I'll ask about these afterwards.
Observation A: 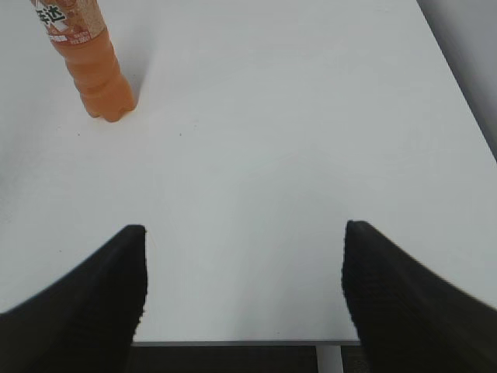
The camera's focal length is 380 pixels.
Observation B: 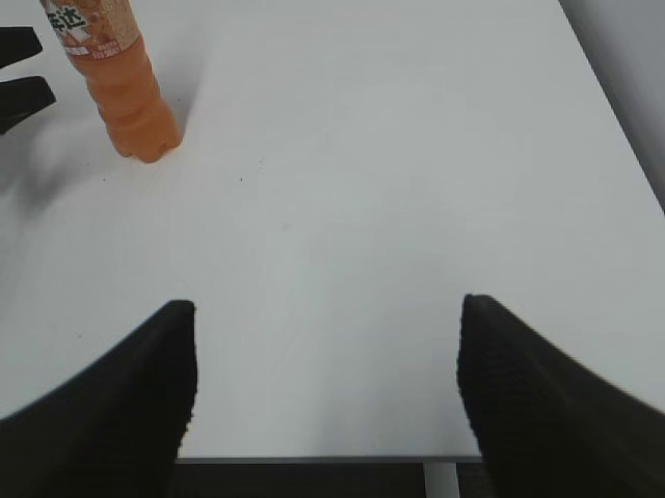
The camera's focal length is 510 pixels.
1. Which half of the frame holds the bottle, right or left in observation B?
left
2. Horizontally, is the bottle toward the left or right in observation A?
left
